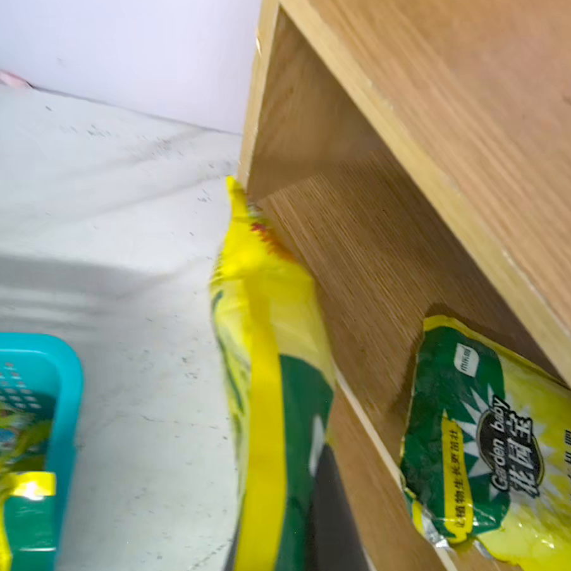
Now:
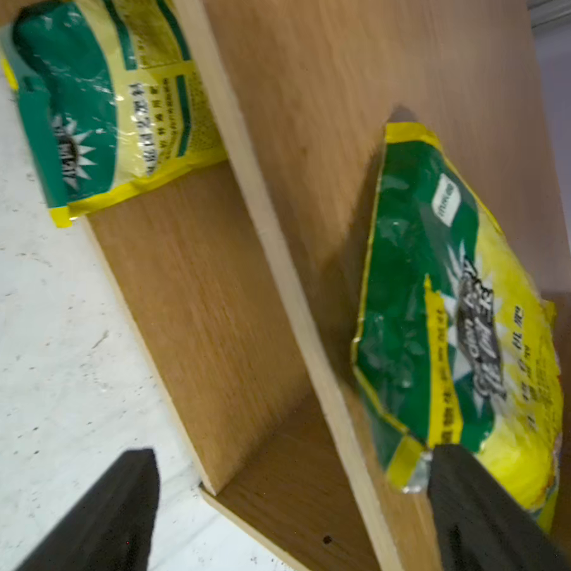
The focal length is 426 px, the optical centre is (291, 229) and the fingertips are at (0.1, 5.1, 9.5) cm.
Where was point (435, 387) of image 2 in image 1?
[447, 477]
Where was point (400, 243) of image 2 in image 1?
[428, 392]
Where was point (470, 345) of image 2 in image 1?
[496, 456]
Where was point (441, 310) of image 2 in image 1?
[456, 431]
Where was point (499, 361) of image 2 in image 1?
[539, 471]
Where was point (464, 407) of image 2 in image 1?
[476, 492]
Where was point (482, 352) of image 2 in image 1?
[511, 462]
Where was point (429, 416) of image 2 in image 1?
[444, 495]
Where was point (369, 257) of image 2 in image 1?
[411, 403]
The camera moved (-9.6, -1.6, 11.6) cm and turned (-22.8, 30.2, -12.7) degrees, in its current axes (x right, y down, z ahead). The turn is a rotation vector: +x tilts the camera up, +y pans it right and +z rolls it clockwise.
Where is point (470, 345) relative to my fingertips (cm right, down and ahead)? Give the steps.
In image 1: (496, 456)
Lens distortion: small
Without the rotation = (496, 456) rotated by (22.8, -30.2, 12.7) degrees = (221, 267)
Disparity in x = 221 - 470 = -249 px
Pixels from centre = 221 - 291 = -70 px
Depth = (focal length × move right - pixels from centre × move ahead) / disparity = (426 × (-9.6) - (-70) × 11.6) / (-249) = (-4089.6 - (-812)) / (-249) = -3277.6 / (-249) = 13.2 cm
Right of the camera ≈ 5.6 cm
Down from the camera ≈ 3.4 cm
From the fingertips = (right, down, depth) - fingertips = (5.6, 3.4, 13.2) - (0.1, 5.1, 9.5) = (5.5, -1.7, 3.7) cm
Between the fingers? no
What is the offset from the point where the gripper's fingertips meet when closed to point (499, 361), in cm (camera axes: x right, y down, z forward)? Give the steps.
In image 1: (539, 471)
Lens distortion: small
Without the rotation = (539, 471) rotated by (22.8, -30.2, 12.7) degrees = (249, 279)
Disparity in x = 249 - 499 = -250 px
Pixels from centre = 249 - 291 = -42 px
Depth = (focal length × move right - pixels from centre × move ahead) / disparity = (426 × (-9.6) - (-42) × 11.6) / (-250) = (-4089.6 - (-487.2)) / (-250) = -3602.4 / (-250) = 14.4 cm
Right of the camera ≈ 7.1 cm
Down from the camera ≈ 4.2 cm
From the fingertips = (right, down, depth) - fingertips = (7.1, 4.2, 14.4) - (0.1, 5.1, 9.5) = (7.0, -0.9, 4.9) cm
Between the fingers? no
